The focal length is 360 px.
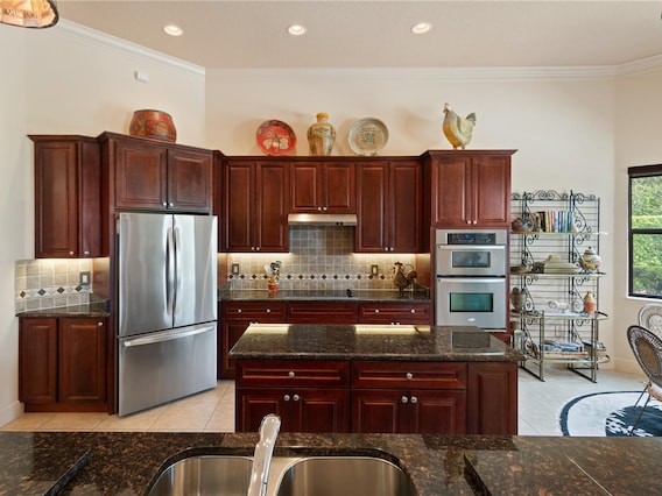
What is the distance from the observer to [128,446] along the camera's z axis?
39.9 inches

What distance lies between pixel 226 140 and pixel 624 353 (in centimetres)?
551

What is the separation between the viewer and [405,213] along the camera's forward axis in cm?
424

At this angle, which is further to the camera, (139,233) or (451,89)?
(451,89)

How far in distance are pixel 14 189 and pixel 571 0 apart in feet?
16.9

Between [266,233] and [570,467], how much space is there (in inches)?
142

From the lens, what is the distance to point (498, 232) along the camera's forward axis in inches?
156

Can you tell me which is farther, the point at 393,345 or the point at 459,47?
the point at 459,47

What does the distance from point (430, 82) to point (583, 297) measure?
323cm

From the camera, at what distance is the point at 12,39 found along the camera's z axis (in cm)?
314

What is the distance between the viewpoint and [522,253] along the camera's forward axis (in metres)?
4.53

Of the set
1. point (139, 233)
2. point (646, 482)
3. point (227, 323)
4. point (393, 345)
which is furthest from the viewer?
point (227, 323)

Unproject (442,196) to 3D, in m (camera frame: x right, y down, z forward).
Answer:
(1.20, -0.56, 3.98)

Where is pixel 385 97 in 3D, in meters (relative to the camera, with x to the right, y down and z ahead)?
(0.67, -1.88, 4.56)

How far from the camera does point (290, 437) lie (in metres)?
1.12

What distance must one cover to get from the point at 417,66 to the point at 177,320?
3979mm

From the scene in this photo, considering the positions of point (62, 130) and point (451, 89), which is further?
point (451, 89)

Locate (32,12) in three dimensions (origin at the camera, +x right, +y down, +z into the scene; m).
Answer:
(-1.18, -0.93, 1.38)

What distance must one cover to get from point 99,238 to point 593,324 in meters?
5.41

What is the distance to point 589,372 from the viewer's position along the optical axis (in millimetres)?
4442

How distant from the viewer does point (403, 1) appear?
10.5ft

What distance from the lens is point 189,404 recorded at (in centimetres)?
342

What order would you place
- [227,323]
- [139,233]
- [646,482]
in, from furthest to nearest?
[227,323], [139,233], [646,482]
